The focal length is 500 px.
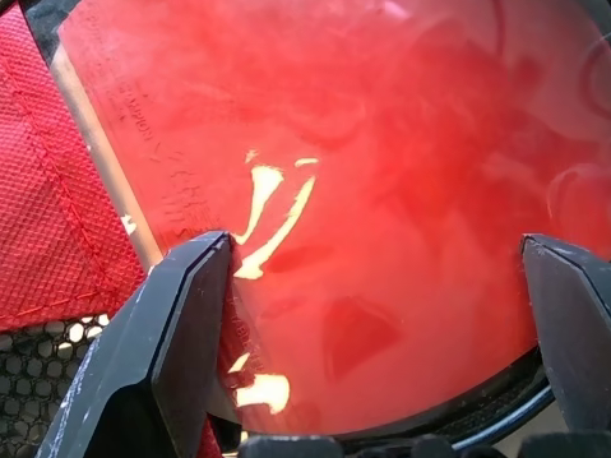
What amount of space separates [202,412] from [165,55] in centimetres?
8.6

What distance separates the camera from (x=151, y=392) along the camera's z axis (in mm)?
74

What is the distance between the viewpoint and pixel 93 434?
0.07m

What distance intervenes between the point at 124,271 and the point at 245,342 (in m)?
0.03

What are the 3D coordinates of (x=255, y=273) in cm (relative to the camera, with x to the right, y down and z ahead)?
(-1.1, 1.0, 11.5)

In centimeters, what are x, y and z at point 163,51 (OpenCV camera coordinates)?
(-3.5, -4.5, 12.8)

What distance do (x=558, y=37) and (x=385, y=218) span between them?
0.07 metres

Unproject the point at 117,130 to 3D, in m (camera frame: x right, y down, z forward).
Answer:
(-0.044, -0.023, 0.122)

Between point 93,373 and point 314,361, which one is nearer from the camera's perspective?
point 93,373

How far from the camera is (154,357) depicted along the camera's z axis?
0.08 metres

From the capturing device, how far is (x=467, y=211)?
0.398 feet

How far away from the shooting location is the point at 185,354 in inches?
3.45

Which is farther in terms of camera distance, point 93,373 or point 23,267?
point 23,267

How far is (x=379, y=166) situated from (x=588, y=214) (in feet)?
0.18

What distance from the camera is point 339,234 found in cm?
11.8

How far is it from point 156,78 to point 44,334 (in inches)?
2.54

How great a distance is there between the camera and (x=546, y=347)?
3.98 inches

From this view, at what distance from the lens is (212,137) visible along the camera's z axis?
0.12 meters

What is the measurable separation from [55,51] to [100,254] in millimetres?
53

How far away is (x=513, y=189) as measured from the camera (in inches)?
4.84
